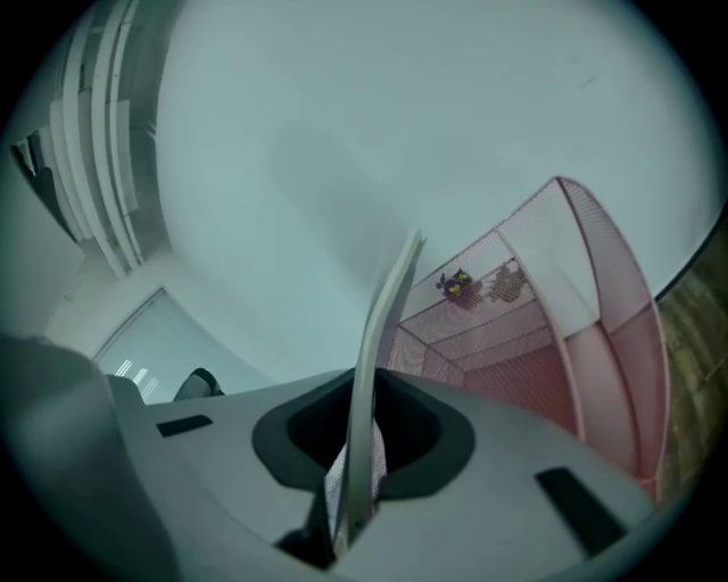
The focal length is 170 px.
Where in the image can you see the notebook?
(387, 306)

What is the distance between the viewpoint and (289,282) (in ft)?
2.01

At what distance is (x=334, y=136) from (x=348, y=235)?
0.24m

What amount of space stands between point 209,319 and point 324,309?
1.09 m

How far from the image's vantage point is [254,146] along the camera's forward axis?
0.34m

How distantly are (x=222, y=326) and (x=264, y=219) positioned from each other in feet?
3.52

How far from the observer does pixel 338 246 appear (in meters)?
0.47

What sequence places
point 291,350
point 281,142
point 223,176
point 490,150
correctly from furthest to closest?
point 291,350, point 223,176, point 281,142, point 490,150

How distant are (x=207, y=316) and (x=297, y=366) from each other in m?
0.80

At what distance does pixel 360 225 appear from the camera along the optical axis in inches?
16.56

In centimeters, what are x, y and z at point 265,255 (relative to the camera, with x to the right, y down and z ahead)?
(-35.9, -11.7, 56.8)

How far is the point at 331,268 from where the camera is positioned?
522mm

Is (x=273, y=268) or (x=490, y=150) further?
(x=273, y=268)

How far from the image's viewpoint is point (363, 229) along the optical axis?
1.390 feet

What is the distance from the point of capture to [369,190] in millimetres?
362

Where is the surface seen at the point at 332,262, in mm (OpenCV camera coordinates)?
(-95, -76, 506)

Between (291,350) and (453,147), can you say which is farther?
(291,350)

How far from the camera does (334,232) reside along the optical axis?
0.45m
